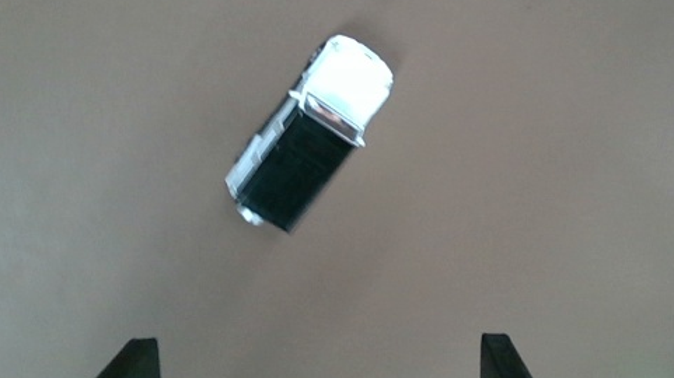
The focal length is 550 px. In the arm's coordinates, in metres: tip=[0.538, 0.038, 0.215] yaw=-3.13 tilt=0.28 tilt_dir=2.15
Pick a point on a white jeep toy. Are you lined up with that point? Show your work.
White jeep toy: at (311, 132)
Going straight down, the gripper lands at: (294, 149)
Error right in the image ≈ 0.011 m
Error up in the image ≈ 0.010 m
Image right, in the arm's axes = (cos(yaw), sin(yaw)) = (cos(-3.13), sin(-3.13)) = (-1.000, -0.012)
Image up, in the arm's axes = (-sin(yaw), cos(yaw)) = (0.012, -1.000)
Move = error right × image right + error up × image up = 0.011 × (-1.000, -0.012) + 0.010 × (0.012, -1.000) = (-0.011, -0.010) m
New position = tip + move = (0.538, 0.038) + (-0.011, -0.010) = (0.527, 0.028) m
Length of the move = √((-0.011)² + (-0.010)²) = 0.015 m
Lined up (within 0.02 m)? 0.015 < 0.02, so yes
